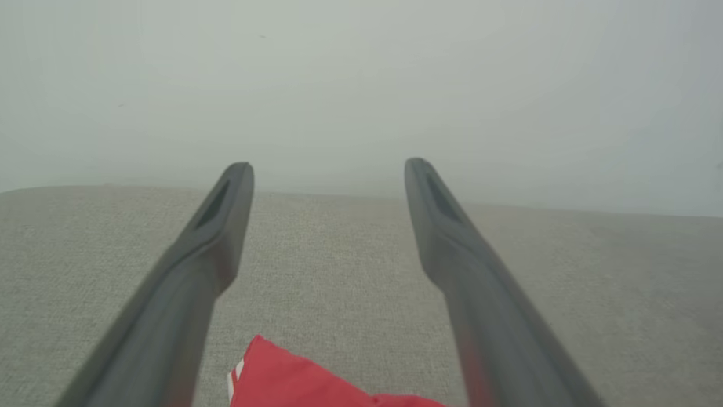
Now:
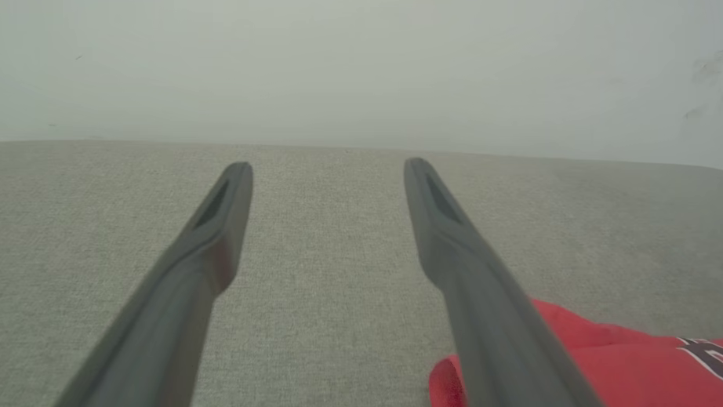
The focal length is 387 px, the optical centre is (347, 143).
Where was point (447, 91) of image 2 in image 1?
[474, 140]
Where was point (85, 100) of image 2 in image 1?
[124, 146]
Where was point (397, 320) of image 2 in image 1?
[440, 388]
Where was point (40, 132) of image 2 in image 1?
[79, 175]
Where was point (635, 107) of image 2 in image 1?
[665, 157]
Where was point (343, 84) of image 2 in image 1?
[372, 133]
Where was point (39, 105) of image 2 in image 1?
[81, 150]
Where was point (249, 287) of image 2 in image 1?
[291, 348]
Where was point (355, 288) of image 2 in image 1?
[395, 352]
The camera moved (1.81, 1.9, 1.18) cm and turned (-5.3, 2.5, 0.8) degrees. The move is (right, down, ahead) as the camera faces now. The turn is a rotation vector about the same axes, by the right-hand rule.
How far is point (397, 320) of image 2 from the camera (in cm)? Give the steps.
In image 1: (440, 388)
Lens distortion: small
Without the rotation = (440, 388) rotated by (5.3, -2.5, -0.8) degrees = (421, 337)
Disparity in x = 421 - 397 = 24 px
Pixels from centre = 421 - 347 = 74 px
Depth = (focal length * move right - pixels from centre * move ahead) / disparity = (387 * 1.81 - 74 * 1.18) / 24 = (700.47 - 87.32) / 24 = 613.15 / 24 = 25.5 cm
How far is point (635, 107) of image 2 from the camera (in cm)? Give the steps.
In image 1: (665, 157)
Lens distortion: too large to triangulate
Estimated depth: about 69.2 cm
